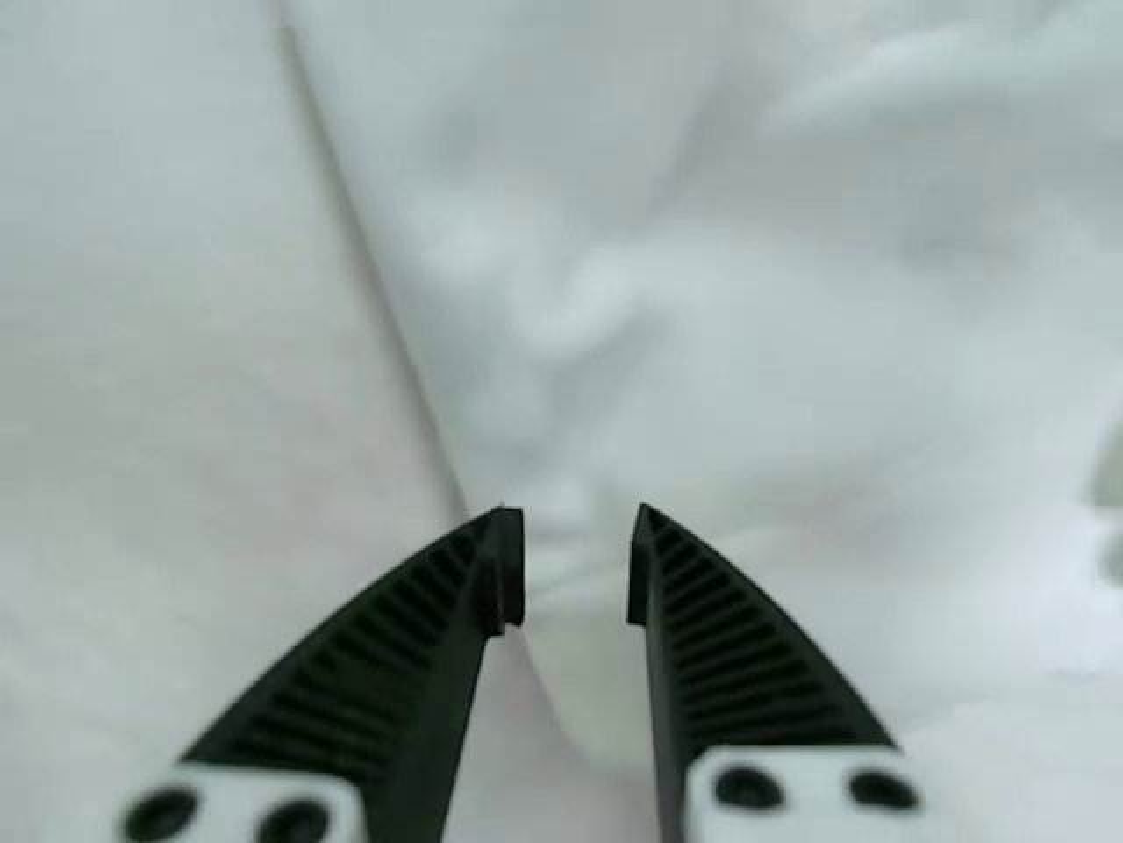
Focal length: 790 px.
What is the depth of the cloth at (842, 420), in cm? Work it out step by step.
True size ≈ 12.9 cm
Opposite edges: (437, 420), (1111, 420)
Size in pixels = 1111 - 437 = 674 px
Depth = focal length × true size / size in pixels = 790 × 12.9 / 674 = 15.1 cm
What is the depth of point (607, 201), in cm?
14.0
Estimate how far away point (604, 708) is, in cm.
17.8
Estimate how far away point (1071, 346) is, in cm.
14.7
